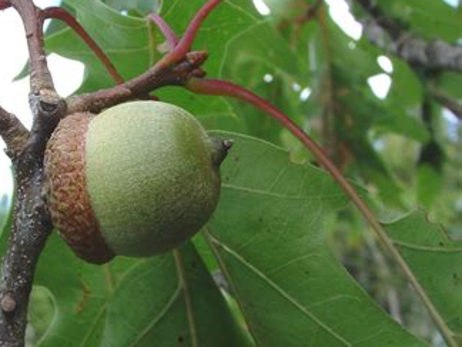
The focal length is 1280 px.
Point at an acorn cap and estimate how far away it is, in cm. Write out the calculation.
Location: (73, 190)
Endpoints: (62, 120), (86, 260)
Span in the image = √((86 − 62)² + (260 − 120)²) = 142 px
Actual span ≈ 2.1 cm
Depth = focal length × actual span ÷ span in the image = 1280 × 2.1 ÷ 142 = 18.9 cm
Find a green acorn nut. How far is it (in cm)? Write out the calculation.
Location: (131, 179)
Endpoints: (49, 202), (226, 153)
Span in the image = √((226 − 49)² + (202 − 153)²) = 184 px
Actual span ≈ 2.7 cm
Depth = focal length × actual span ÷ span in the image = 1280 × 2.7 ÷ 184 = 18.8 cm
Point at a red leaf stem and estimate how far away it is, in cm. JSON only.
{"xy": [218, 0], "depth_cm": 21.1}
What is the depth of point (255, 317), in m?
0.225
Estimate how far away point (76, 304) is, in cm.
24.7
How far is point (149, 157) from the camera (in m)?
0.184
